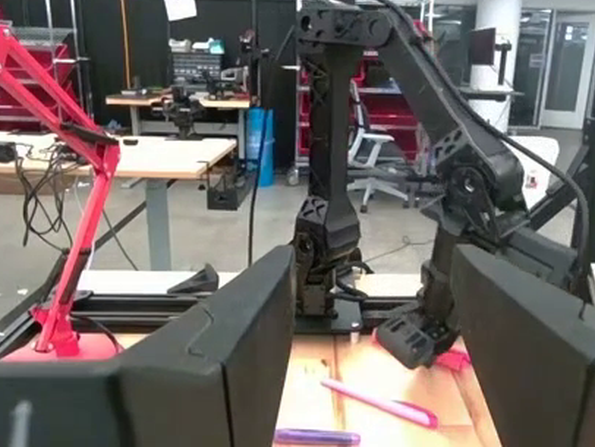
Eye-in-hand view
Question: How far is the pink-red marker at [416, 415] in front of your fingers, counting only the direction they point in meters? Reply in plain English.
Answer: It's 0.28m.

Question: To point the jaws dead-on at the pink-red marker at [416, 415], how much should they move horizontally and vertically in the gripper's own frame in meters? Reply in plain English.
Answer: Adjust 0.07m to the right and 0.33m down.

